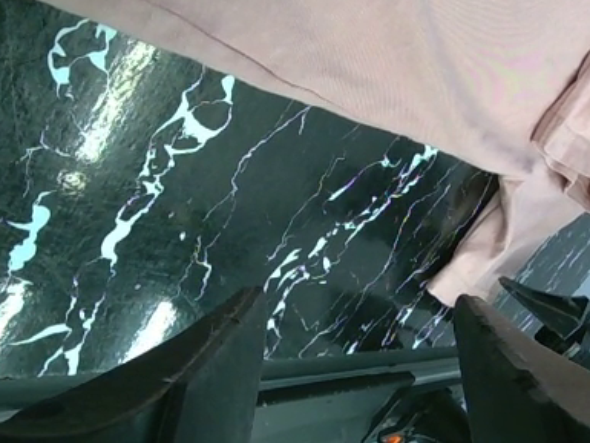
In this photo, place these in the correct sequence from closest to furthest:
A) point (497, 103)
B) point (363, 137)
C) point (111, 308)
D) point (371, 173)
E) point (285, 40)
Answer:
point (285, 40) < point (111, 308) < point (363, 137) < point (371, 173) < point (497, 103)

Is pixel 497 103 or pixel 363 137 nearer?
pixel 363 137

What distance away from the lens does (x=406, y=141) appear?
0.327 metres

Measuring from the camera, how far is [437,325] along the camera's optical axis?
536mm

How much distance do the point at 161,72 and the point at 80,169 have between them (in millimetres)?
44

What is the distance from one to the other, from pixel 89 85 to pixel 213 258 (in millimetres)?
113

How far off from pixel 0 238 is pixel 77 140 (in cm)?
4.4

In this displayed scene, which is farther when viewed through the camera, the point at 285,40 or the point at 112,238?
the point at 112,238

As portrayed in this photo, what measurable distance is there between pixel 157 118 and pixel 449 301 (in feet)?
1.069

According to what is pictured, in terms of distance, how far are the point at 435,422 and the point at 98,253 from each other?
1.557ft

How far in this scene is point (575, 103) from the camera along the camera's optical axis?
393mm

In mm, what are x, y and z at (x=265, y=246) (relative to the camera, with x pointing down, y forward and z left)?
(13, 310, 14)

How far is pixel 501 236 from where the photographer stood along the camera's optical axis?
17.38 inches

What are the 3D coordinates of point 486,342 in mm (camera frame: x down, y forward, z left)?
(23, 110, -37)

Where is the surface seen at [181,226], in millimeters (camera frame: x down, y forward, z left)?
(2, 265, 48)

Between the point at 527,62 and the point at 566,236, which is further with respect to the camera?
the point at 566,236

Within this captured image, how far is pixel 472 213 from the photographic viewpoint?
435 mm

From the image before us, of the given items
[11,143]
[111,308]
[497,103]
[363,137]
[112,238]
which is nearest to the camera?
[11,143]

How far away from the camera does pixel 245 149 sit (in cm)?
26.0

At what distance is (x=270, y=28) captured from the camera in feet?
0.720

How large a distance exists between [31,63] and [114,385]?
5.23 inches

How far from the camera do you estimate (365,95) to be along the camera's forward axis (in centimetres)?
27.3

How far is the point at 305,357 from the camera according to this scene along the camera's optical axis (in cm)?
41.6
